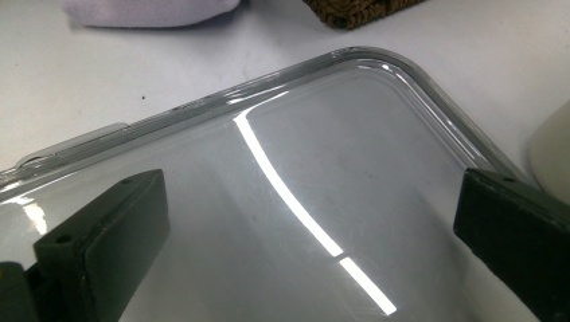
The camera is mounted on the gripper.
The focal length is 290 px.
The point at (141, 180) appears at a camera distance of 7.5 cm.
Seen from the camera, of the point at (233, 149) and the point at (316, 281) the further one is the point at (233, 149).
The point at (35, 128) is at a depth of 12.4 cm.
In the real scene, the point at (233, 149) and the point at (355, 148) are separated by 4.9 cm, point to point.
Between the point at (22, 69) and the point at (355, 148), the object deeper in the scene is the point at (22, 69).
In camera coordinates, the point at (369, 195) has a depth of 10.7 cm.
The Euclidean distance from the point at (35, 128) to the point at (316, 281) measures 13.2 cm.
